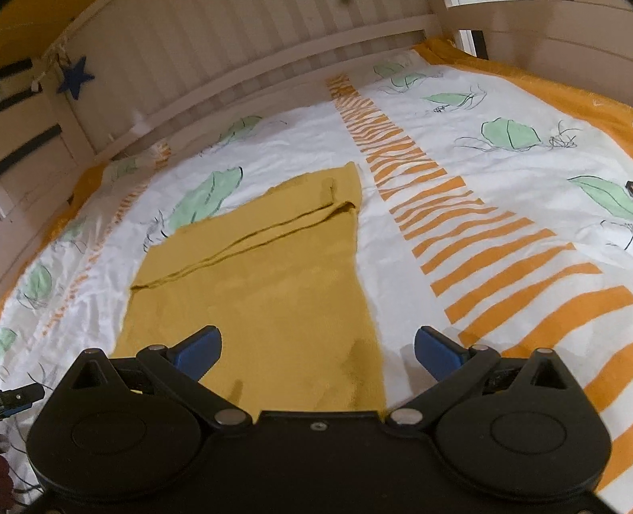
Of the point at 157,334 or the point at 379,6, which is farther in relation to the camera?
the point at 379,6

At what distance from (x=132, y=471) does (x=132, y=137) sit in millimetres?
1541

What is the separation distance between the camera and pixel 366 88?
2.718 feet

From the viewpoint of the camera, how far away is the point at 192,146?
109.2 cm

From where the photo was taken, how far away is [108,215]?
84.5 centimetres

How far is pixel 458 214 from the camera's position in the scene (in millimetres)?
247

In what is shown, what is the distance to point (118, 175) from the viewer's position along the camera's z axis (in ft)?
3.644

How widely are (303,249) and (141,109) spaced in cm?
132.4

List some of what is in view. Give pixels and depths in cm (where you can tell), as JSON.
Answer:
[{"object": "slatted wooden headboard", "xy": [244, 54], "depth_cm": 103.0}, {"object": "blue star", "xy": [74, 76]}]

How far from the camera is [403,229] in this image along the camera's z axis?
0.283 m

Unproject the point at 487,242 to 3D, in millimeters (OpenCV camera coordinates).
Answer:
(116, -10, 179)

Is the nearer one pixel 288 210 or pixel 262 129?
pixel 288 210

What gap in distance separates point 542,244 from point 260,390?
0.733 feet

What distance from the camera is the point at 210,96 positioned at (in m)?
1.105

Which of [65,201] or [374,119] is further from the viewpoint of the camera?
[65,201]

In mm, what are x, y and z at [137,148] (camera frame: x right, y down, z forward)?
(-877, -534, 1206)

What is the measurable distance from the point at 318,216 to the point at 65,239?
89.8 cm

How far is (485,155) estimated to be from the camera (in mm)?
345
